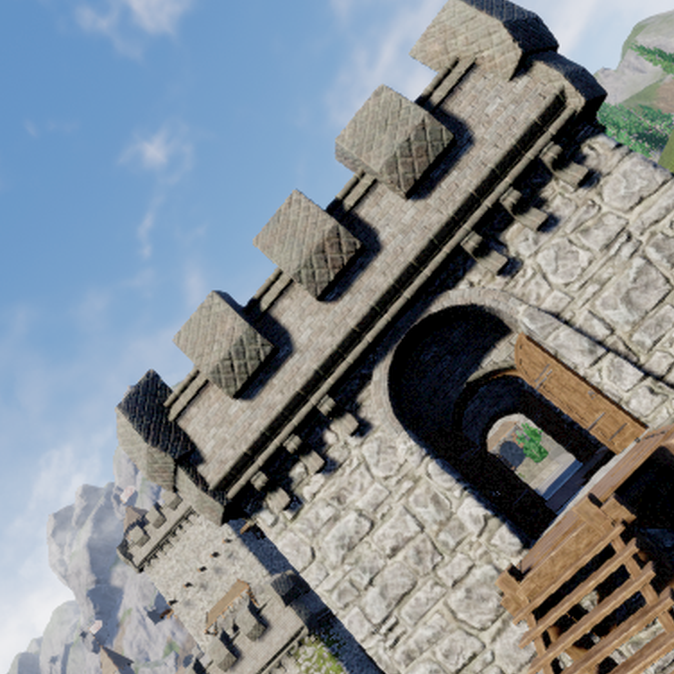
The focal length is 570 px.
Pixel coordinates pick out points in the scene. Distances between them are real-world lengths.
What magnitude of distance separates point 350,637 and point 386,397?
34.7 meters

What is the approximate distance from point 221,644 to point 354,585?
3229 cm

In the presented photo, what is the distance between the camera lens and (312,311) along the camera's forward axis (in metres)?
11.3

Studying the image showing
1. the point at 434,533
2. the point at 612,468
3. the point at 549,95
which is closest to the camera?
the point at 612,468

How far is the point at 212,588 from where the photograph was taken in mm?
50155

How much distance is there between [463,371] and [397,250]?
9.23 feet

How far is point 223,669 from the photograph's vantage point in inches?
1443

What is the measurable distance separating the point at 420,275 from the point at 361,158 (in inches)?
97.0

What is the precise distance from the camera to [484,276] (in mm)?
10966

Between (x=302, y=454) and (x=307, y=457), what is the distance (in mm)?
127

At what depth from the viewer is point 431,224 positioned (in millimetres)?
11002

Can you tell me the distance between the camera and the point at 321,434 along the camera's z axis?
36.8ft

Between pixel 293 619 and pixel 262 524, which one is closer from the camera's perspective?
pixel 262 524

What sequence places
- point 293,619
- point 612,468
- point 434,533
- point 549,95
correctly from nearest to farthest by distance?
point 612,468 → point 434,533 → point 549,95 → point 293,619

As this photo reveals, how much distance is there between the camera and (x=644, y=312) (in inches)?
394

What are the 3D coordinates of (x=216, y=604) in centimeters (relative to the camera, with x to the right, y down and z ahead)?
(-1110, 2452, 4966)

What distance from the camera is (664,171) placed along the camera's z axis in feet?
34.6

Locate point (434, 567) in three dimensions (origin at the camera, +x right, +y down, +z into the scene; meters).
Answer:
(1.71, 4.11, 10.01)

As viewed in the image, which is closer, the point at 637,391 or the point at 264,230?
the point at 637,391

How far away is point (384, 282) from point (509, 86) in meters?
4.14

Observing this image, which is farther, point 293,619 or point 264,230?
point 293,619

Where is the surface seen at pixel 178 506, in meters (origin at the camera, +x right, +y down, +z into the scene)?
(-15.24, 16.26, 52.57)

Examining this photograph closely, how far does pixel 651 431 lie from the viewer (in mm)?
9549
